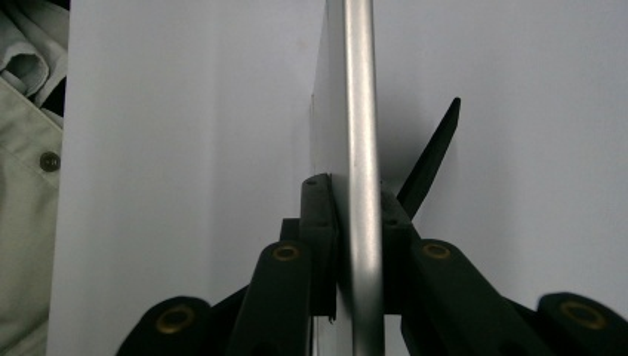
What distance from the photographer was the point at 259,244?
0.715 feet

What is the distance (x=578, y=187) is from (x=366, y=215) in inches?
8.88

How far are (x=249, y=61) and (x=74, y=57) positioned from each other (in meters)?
0.12

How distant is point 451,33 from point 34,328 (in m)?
0.41

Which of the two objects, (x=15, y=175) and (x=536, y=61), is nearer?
(x=536, y=61)

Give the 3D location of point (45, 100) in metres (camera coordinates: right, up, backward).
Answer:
(-0.257, 0.074, -0.306)

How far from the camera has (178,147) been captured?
8.74 inches

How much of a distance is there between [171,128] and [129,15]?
0.09 metres

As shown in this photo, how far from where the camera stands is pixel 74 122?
0.733 ft

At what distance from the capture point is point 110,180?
22.1 centimetres

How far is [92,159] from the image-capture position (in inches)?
8.74

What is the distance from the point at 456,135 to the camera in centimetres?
22.1

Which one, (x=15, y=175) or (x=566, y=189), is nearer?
(x=566, y=189)

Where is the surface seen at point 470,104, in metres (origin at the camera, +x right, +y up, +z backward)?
(0.108, 0.051, -0.222)

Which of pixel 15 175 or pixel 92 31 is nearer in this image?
pixel 92 31

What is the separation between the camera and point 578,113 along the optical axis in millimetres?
221

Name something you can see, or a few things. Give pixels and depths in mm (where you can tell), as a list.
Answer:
- black prop leg (433, 156)
- pale sleeve (22, 184): 283 mm
- bright metal strip (356, 89): 73 mm

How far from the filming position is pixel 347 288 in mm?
71
